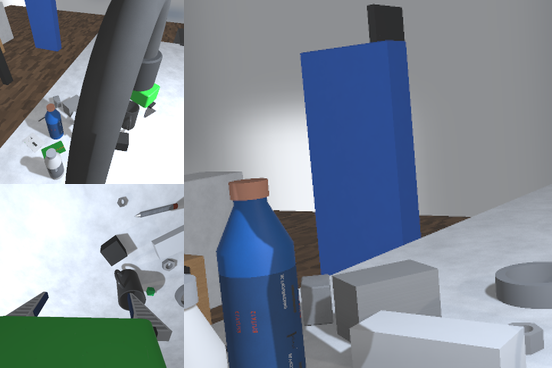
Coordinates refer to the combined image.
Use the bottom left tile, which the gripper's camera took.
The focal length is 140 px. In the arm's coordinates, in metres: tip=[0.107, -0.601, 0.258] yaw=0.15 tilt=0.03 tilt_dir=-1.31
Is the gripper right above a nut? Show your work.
Nut: at (124, 204)
Spot straight below the gripper: (100, 229)
Error right in the picture ~ 0.060 m
Error up in the picture ~ 0.062 m
Picture right, in the arm's axes = (cos(yaw), sin(yaw)) = (cos(0.15), sin(0.15)) = (0.989, 0.149)
Picture up, in the arm's axes = (-sin(yaw), cos(yaw)) = (-0.149, 0.989)
Move = error right * picture right + error up * picture up = 0.060 * (0.989, 0.149) + 0.062 * (-0.149, 0.989) = (0.050, 0.070) m
Goal = tip + move = (0.107, -0.601) + (0.050, 0.070) = (0.157, -0.531) m
Distance to move = sqrt(0.050**2 + 0.070**2) = 0.086 m
Lined up (within 0.02 m)? 0.086 >= 0.02, so no
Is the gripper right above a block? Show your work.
Block: at (113, 250)
Spot straight below the gripper: (100, 229)
Error right in the picture ~ 0.034 m
Error up in the picture ~ -0.043 m
Picture right, in the arm's axes = (cos(yaw), sin(yaw)) = (cos(0.15), sin(0.15)) = (0.989, 0.149)
Picture up, in the arm's axes = (-sin(yaw), cos(yaw)) = (-0.149, 0.989)
Move = error right * picture right + error up * picture up = 0.034 * (0.989, 0.149) + (-0.043) * (-0.149, 0.989) = (0.040, -0.037) m
Goal = tip + move = (0.107, -0.601) + (0.040, -0.037) = (0.147, -0.638) m
Distance to move = sqrt(0.040**2 + (-0.037)**2) = 0.054 m
Lined up (within 0.02 m)? 0.054 >= 0.02, so no
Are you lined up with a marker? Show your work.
Marker: at (157, 210)
Spot straight below the gripper: (100, 229)
Error right in the picture ~ 0.142 m
Error up in the picture ~ 0.047 m
Picture right, in the arm's axes = (cos(yaw), sin(yaw)) = (cos(0.15), sin(0.15)) = (0.989, 0.149)
Picture up, in the arm's axes = (-sin(yaw), cos(yaw)) = (-0.149, 0.989)
Move = error right * picture right + error up * picture up = 0.142 * (0.989, 0.149) + 0.047 * (-0.149, 0.989) = (0.133, 0.068) m
Goal = tip + move = (0.107, -0.601) + (0.133, 0.068) = (0.240, -0.533) m
Distance to move = sqrt(0.133**2 + 0.068**2) = 0.149 m
Lined up (within 0.02 m)? 0.149 >= 0.02, so no
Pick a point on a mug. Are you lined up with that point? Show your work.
Mug: at (128, 285)
Spot straight below the gripper: (100, 229)
Error right in the picture ~ 0.076 m
Error up in the picture ~ -0.125 m
Picture right, in the arm's axes = (cos(yaw), sin(yaw)) = (cos(0.15), sin(0.15)) = (0.989, 0.149)
Picture up, in the arm's axes = (-sin(yaw), cos(yaw)) = (-0.149, 0.989)
Move = error right * picture right + error up * picture up = 0.076 * (0.989, 0.149) + (-0.125) * (-0.149, 0.989) = (0.094, -0.112) m
Goal = tip + move = (0.107, -0.601) + (0.094, -0.112) = (0.201, -0.713) m
Distance to move = sqrt(0.094**2 + (-0.112)**2) = 0.146 m
Lined up (within 0.02 m)? 0.146 >= 0.02, so no
